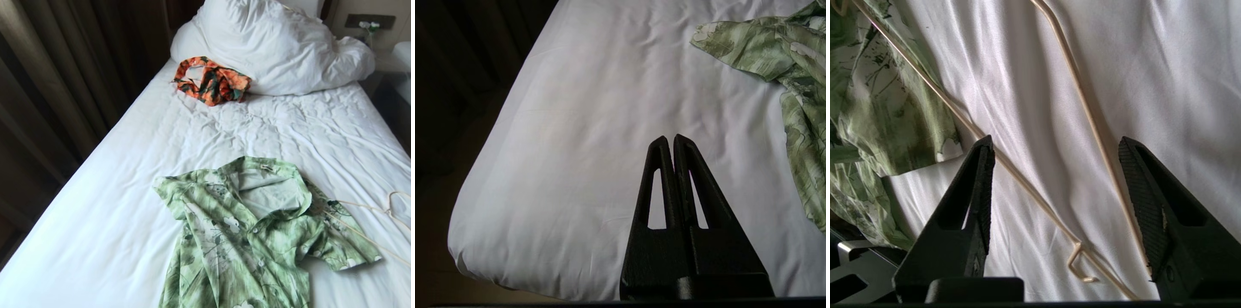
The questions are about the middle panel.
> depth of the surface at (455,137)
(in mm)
1413 millimeters
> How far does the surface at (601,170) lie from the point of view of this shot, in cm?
35.7 centimeters
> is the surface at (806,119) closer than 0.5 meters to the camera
yes
